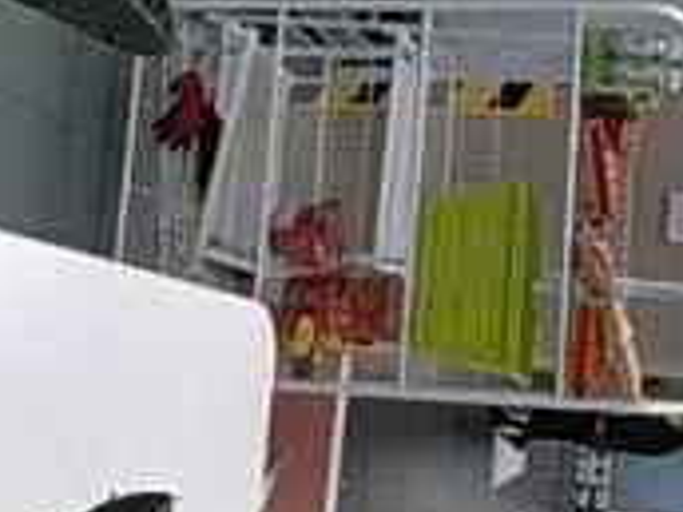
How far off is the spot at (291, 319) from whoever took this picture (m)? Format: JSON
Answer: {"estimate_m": 1.620}
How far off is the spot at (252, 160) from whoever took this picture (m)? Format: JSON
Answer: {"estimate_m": 2.108}
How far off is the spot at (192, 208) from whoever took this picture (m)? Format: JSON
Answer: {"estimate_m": 1.886}
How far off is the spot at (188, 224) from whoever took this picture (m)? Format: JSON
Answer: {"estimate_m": 1.881}
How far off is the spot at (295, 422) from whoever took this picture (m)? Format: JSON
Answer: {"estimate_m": 2.859}
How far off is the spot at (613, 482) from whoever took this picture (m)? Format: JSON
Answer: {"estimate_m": 10.240}
